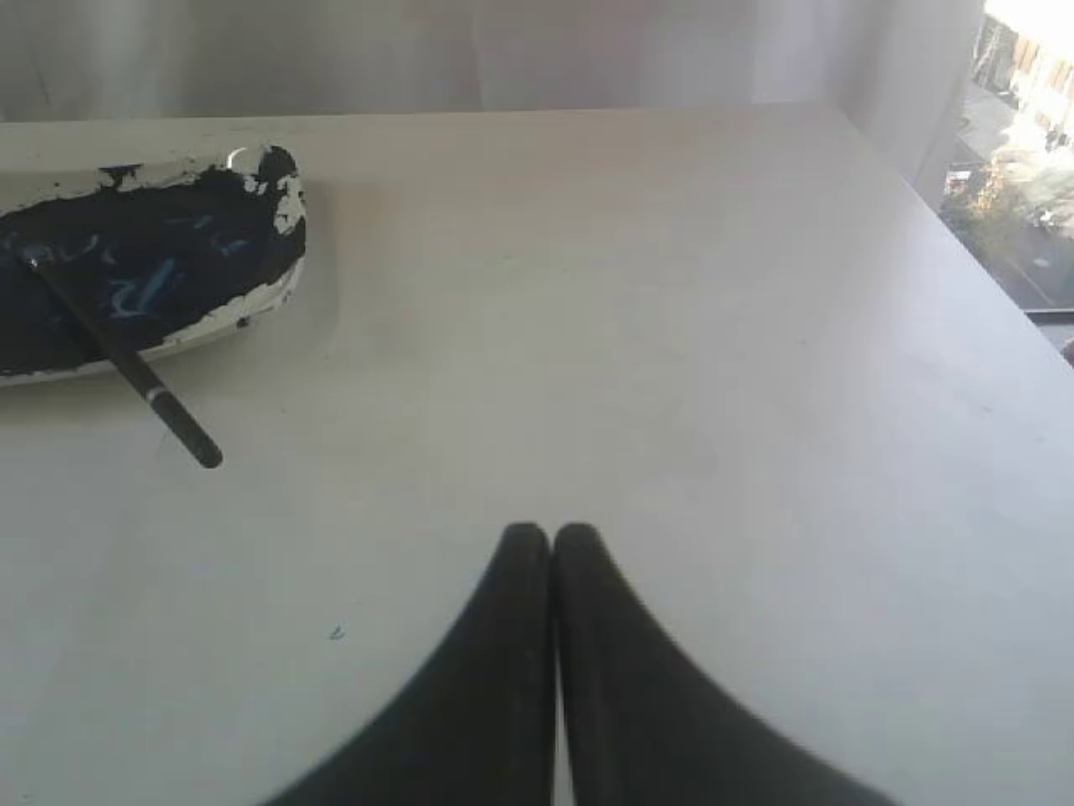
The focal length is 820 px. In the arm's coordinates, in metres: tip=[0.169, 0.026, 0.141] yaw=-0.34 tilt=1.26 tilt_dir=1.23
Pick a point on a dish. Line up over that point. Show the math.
Dish: pixel (250, 309)
Where the gripper would land: below the picture
Offset right in the picture: about -0.143 m
Offset up in the picture: about 0.277 m
Picture right, in the arm's axes = (cos(yaw), sin(yaw)) = (cos(-0.34), sin(-0.34)) = (0.943, -0.333)
Picture up, in the arm's axes = (-sin(yaw), cos(yaw)) = (0.333, 0.943)
Move = offset right * picture right + offset up * picture up = -0.143 * (0.943, -0.333) + 0.277 * (0.333, 0.943) = (-0.043, 0.309) m
Goal = tip + move = (0.169, 0.026) + (-0.043, 0.309) = (0.126, 0.335) m
Distance to move = sqrt((-0.043)^2 + 0.309^2) = 0.312 m
Lined up before the move (within 0.02 m)? 0.312 >= 0.02, so no
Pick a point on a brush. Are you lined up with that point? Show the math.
Brush: pixel (128, 358)
Where the gripper would land: below the picture
Offset right in the picture: about -0.191 m
Offset up in the picture: about 0.241 m
Picture right, in the arm's axes = (cos(yaw), sin(yaw)) = (cos(-0.34), sin(-0.34)) = (0.943, -0.333)
Picture up, in the arm's axes = (-sin(yaw), cos(yaw)) = (0.333, 0.943)
Move = offset right * picture right + offset up * picture up = -0.191 * (0.943, -0.333) + 0.241 * (0.333, 0.943) = (-0.100, 0.291) m
Goal = tip + move = (0.169, 0.026) + (-0.100, 0.291) = (0.069, 0.317) m
Distance to move = sqrt((-0.100)^2 + 0.291^2) = 0.308 m
Lined up (within 0.02 m)? 0.308 >= 0.02, so no
